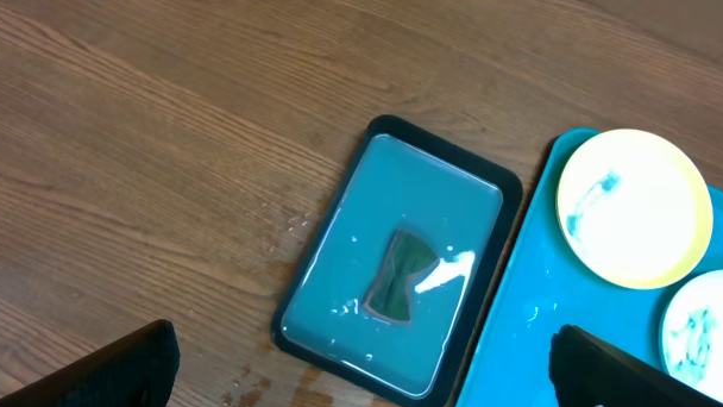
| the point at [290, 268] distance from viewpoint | 41.8 cm |
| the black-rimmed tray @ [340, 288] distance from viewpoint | 41.4 cm |
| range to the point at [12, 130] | 42.6 cm |
